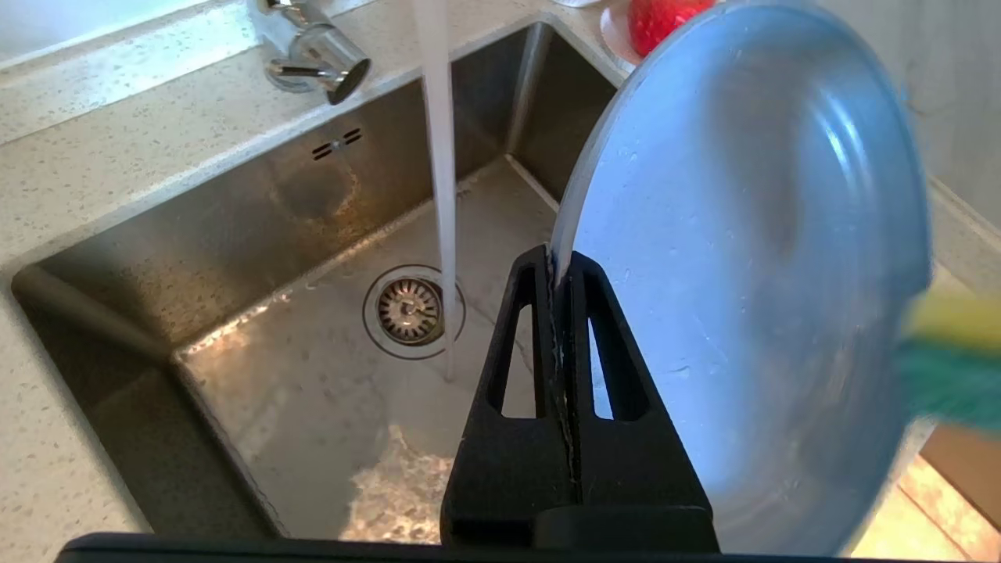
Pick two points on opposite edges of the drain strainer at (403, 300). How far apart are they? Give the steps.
True size: about 11.3 cm
Opposite edges: (403, 266), (403, 358)
Apparent size = 358 - 266 = 92 px
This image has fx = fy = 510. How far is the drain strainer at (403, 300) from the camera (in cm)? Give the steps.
Depth = focal length * true size / apparent size = 510 * 11.3 / 92 = 62.6 cm
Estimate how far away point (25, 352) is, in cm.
31.4
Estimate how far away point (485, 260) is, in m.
0.64
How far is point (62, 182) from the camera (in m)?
0.36
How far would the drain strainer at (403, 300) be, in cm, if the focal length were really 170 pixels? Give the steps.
Depth = focal length * true size / apparent size = 170 * 11.3 / 92 = 20.9 cm
